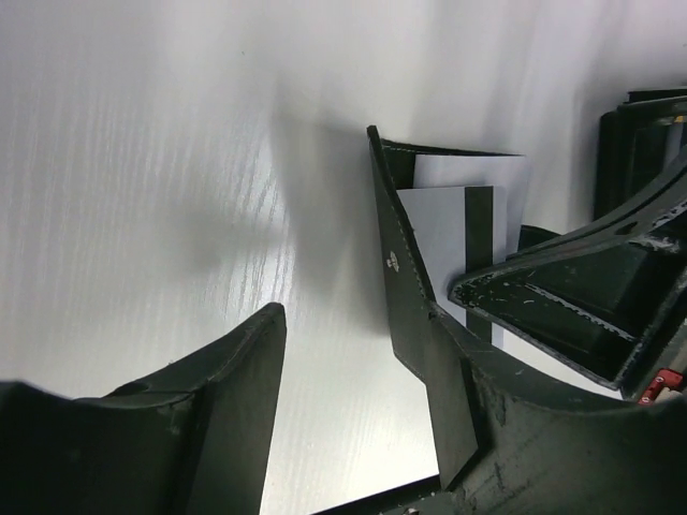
90 millimetres — is the surface at [440, 245] closer than that to the camera? no
100 millimetres — is the surface at [312, 59] closer than that to the camera? no
200 millimetres — is the surface at [422, 461] closer than that to the camera? no
400 millimetres — is the surface at [403, 457] closer than that to the camera? yes
100 millimetres — is the surface at [423, 402] closer than that to the camera? no
170 millimetres — is the surface at [249, 464] closer than that to the camera? yes
The surface at [486, 147] — depth? A rough figure will do. Write numbers in words. two hundred thirty-one millimetres
